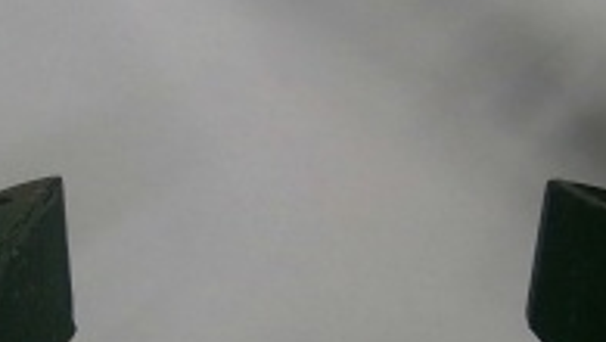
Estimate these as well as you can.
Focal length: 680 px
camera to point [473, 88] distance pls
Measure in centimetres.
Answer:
Approx. 32.9 cm
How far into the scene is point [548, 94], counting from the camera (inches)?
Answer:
Approx. 14.3 in
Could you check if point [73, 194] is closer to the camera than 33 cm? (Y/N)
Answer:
Y
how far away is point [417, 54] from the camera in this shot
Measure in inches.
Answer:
Approx. 12.5 in
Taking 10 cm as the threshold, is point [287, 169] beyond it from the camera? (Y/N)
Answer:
Y
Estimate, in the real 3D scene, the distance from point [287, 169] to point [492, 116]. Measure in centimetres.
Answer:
Approx. 13.1 cm
